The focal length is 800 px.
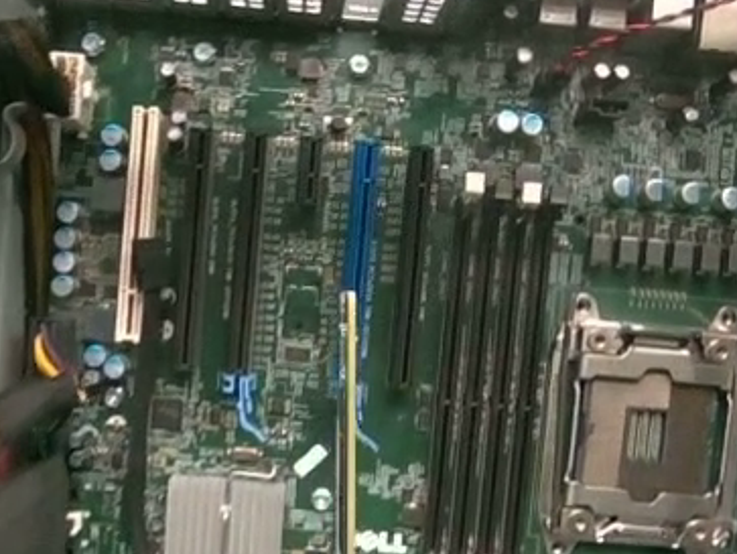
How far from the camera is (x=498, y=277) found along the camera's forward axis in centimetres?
31.2

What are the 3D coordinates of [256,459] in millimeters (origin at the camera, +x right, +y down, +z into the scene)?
(-43, 70, 301)

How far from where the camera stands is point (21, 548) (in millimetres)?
225

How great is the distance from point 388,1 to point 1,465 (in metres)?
0.198

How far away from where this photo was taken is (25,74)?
0.233 meters

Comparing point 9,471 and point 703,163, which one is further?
point 703,163

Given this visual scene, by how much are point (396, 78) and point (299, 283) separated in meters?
0.086

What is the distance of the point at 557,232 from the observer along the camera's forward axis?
31.5 centimetres

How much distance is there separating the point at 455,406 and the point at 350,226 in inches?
3.14

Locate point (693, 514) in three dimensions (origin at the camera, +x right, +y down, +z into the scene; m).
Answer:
(0.124, 0.092, 0.312)

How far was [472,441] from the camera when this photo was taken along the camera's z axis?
12.08 inches

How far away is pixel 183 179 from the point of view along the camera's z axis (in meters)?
0.302

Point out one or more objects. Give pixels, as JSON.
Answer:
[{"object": "ram", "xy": [352, 455]}]

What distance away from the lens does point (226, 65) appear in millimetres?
306

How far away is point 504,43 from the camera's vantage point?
31.5 cm

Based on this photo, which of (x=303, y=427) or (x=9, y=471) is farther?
(x=303, y=427)

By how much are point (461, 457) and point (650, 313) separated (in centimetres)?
9.2

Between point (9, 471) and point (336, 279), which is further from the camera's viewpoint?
point (336, 279)
